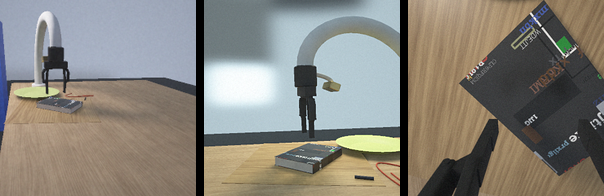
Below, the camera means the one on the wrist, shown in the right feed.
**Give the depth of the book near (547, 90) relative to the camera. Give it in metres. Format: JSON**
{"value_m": 0.190}

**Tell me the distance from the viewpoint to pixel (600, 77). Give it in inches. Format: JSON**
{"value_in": 6.9}

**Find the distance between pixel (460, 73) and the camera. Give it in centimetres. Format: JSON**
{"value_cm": 22.3}

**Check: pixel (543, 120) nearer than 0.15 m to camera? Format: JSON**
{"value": false}

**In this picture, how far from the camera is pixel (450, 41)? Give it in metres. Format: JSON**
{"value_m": 0.211}

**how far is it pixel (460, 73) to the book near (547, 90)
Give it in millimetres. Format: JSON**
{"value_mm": 113}

